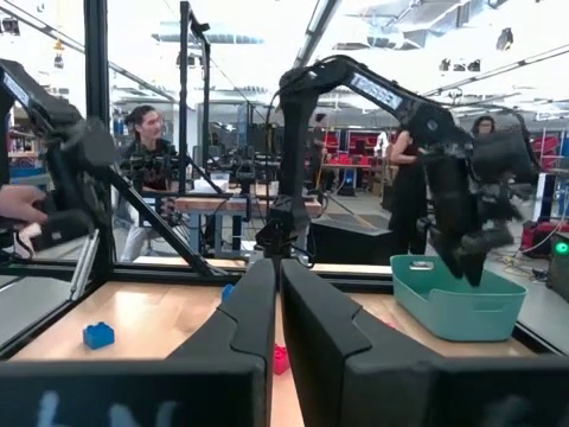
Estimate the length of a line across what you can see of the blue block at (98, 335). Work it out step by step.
True span ≈ 4.1 cm
Opposite edges: (83, 339), (113, 332)
Span in the image = √((113 - 83)² + (339 - 332)²) = 31 px
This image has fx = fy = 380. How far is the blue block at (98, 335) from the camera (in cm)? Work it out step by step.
Distance = focal length · true span / span in the image = 380 · 4.1 / 31 = 50.3 cm
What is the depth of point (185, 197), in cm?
226.1
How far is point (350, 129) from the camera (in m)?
5.340
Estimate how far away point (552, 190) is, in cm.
411.3
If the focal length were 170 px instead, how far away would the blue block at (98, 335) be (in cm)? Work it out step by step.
Distance = focal length · true span / span in the image = 170 · 4.1 / 31 = 22.5 cm
